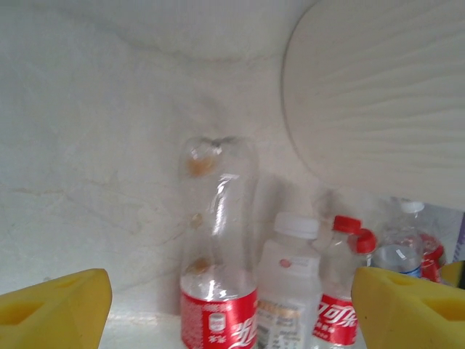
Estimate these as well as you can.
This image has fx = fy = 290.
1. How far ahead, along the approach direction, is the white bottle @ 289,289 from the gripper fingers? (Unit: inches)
4
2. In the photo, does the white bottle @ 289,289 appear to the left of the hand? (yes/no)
No.
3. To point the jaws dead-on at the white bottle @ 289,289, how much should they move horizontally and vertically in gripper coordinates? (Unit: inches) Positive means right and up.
(2, -5)
